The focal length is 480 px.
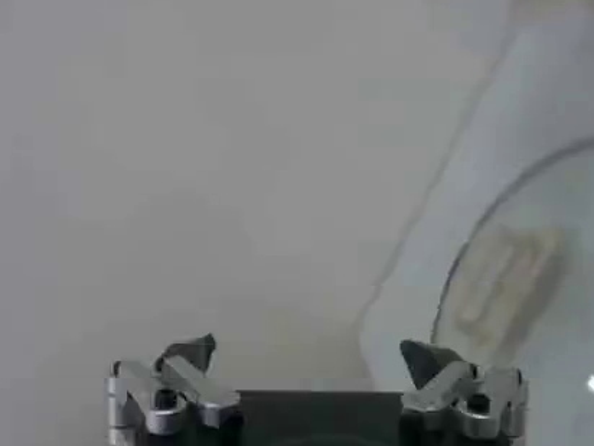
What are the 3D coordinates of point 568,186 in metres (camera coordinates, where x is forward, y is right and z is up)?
(0.404, 0.228, 0.030)

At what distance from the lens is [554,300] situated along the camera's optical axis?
0.38 meters

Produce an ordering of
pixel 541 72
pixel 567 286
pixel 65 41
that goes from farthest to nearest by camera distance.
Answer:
pixel 65 41, pixel 541 72, pixel 567 286

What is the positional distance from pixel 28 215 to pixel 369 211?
482 mm

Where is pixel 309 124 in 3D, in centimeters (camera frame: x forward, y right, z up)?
(64.2, 1.6, 13.2)

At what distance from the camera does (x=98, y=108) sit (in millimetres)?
620

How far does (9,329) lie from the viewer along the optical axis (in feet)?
2.31

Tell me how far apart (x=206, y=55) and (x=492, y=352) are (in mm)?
476

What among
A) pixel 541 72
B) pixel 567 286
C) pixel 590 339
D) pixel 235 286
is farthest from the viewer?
pixel 235 286

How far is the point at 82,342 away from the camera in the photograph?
715mm

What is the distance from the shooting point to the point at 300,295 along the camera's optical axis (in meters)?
0.71

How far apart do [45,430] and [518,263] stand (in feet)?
2.49

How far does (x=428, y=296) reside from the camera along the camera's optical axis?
574 millimetres

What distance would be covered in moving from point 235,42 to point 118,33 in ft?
0.48

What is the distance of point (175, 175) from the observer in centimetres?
65.1

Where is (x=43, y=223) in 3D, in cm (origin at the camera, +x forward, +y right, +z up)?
(66.0, -35.7, 0.0)

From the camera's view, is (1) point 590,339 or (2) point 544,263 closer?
(1) point 590,339

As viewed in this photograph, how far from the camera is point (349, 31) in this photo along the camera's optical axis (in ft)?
2.01

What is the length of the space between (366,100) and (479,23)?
6.76 inches

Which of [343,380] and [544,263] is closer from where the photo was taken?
[544,263]

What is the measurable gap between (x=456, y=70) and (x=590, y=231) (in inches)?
13.36

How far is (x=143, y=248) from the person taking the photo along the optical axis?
2.228 ft

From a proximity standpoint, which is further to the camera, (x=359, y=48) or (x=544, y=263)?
(x=359, y=48)
